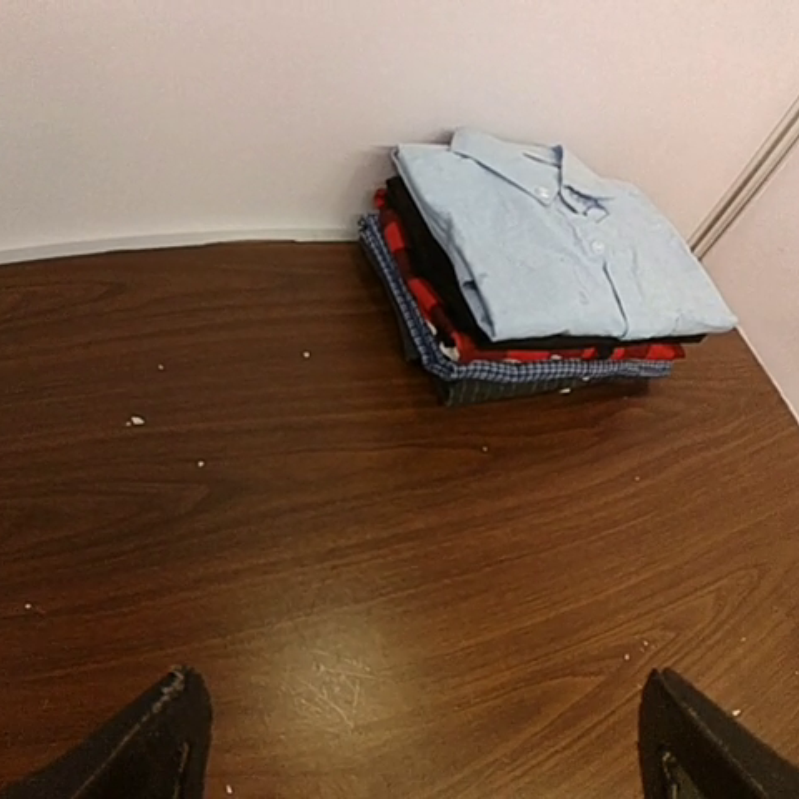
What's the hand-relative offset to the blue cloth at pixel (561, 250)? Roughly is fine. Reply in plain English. 0.10 meters to the right, 0.04 meters up and 0.35 meters forward in the gripper frame.
